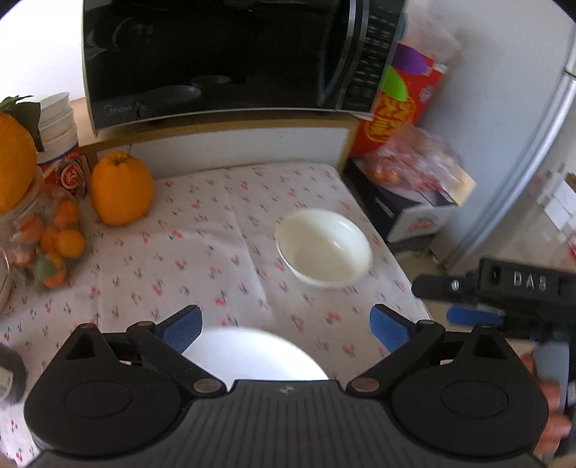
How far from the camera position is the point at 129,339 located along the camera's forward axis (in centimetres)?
7.9

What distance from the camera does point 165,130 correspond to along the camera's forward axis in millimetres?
365

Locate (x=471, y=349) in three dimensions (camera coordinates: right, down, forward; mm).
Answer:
(60, 34, 66)

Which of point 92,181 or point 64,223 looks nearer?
point 64,223

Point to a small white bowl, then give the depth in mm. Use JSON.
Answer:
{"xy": [324, 248], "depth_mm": 364}

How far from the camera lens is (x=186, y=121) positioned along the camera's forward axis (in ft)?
1.251

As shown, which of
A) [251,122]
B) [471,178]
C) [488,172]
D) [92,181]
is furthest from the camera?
[471,178]

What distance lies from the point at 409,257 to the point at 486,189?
1.140 ft

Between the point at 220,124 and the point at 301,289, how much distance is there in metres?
0.291

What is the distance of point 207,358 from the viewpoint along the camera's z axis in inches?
8.42

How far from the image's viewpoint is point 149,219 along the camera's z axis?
345mm

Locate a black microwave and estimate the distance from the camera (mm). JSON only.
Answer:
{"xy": [230, 58], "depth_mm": 283}

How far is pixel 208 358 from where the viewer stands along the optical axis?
214mm

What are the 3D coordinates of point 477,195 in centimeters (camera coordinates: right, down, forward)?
(55.4, -14.2, 61.7)

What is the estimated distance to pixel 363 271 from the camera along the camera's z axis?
11.96 inches

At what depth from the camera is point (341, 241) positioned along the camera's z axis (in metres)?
0.353

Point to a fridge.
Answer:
[532,151]

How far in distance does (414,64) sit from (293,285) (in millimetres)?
438

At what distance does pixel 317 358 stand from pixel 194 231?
0.733 feet

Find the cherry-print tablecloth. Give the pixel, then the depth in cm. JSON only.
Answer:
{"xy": [202, 259], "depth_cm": 32.1}
